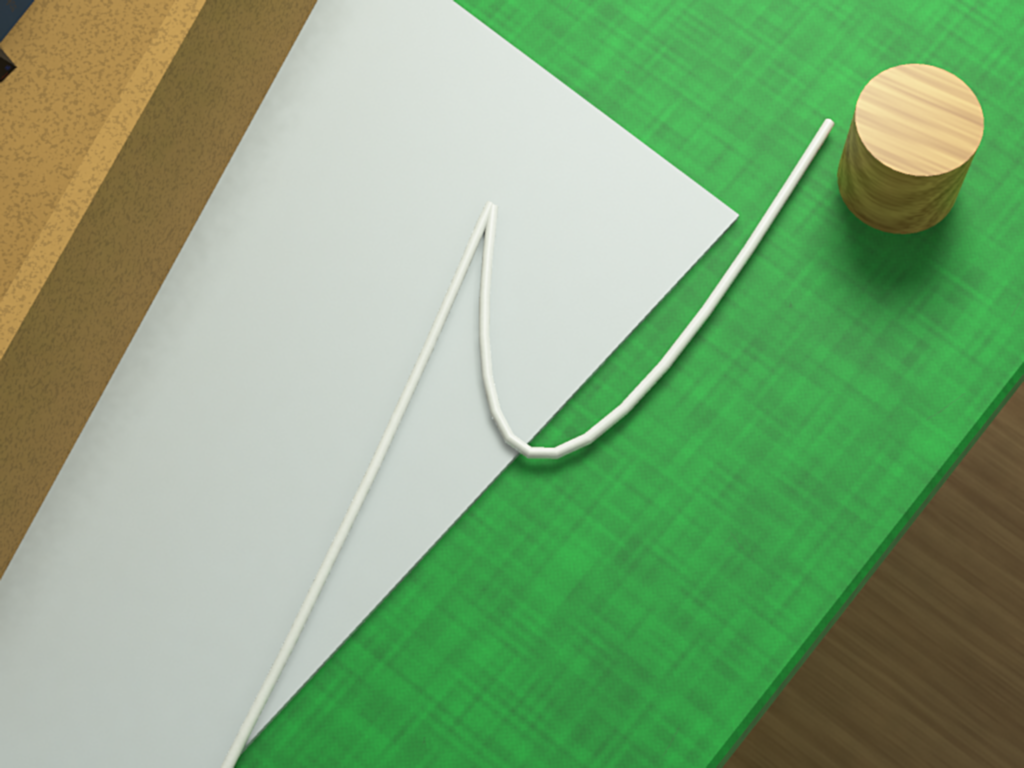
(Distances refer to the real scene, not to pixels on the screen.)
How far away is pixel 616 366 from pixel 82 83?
0.598 ft

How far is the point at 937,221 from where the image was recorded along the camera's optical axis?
23.73 inches

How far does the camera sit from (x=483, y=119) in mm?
615

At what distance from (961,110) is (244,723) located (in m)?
0.260

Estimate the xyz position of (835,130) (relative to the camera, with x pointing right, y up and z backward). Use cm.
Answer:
(9.7, 7.6, -61.6)

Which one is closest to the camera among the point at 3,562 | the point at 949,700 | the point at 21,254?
the point at 3,562

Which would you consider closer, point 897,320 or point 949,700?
point 897,320

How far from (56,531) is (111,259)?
7.8 cm

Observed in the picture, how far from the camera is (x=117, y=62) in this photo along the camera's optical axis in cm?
61.9

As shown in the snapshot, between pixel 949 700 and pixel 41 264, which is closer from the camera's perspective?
pixel 41 264

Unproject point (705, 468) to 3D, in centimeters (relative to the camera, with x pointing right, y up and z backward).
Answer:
(5.4, -2.4, -57.5)

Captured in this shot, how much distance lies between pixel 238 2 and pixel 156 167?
0.172ft

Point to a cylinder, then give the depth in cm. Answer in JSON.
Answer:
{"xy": [909, 148], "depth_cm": 57.3}

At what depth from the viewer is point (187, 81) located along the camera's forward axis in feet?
1.813

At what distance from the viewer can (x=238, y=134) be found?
60.8cm

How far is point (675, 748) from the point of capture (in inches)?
21.44

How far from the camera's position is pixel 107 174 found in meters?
0.524

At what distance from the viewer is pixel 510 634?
55.7cm
